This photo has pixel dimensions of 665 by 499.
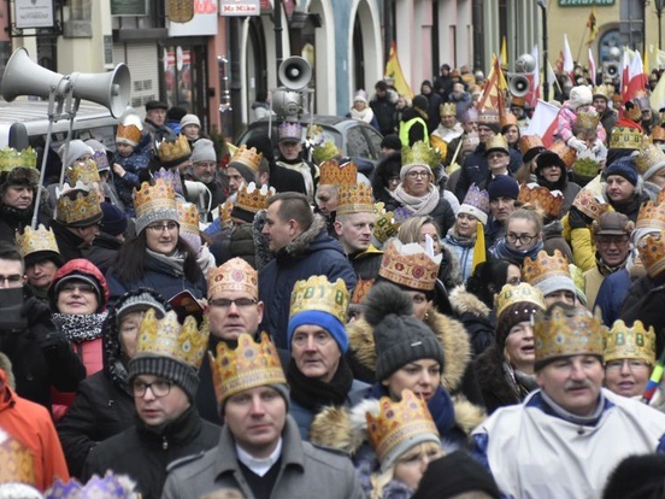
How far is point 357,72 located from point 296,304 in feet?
116

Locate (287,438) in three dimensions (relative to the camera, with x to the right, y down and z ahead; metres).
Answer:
(-0.14, 0.56, 5.61)

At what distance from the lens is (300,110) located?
19.6 meters

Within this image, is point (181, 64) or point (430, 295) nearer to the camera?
point (430, 295)

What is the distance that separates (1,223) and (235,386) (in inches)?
208

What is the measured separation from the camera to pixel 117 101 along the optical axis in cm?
1238

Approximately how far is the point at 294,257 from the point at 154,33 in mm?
19766

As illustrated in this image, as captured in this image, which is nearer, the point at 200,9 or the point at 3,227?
the point at 3,227

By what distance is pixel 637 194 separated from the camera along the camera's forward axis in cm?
1213

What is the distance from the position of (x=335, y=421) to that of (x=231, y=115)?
2439 centimetres

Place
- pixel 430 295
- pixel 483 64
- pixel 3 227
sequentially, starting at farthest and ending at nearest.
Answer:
pixel 483 64, pixel 3 227, pixel 430 295

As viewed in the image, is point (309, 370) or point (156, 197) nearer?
point (309, 370)

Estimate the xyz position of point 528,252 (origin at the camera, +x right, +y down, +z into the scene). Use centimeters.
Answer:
(106, 2, 1011)

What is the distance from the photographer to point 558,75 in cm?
4062

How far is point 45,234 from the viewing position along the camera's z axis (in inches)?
363

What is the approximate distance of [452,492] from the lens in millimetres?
4604

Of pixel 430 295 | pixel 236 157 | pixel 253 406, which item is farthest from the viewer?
pixel 236 157

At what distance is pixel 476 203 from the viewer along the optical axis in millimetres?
11694

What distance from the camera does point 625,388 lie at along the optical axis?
7193 millimetres

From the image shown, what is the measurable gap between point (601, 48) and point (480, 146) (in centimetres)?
5338

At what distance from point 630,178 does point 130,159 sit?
4878 mm

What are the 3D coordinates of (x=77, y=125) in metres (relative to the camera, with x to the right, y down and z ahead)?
(-2.12, -1.03, 15.55)

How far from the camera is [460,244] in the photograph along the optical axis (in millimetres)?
11010
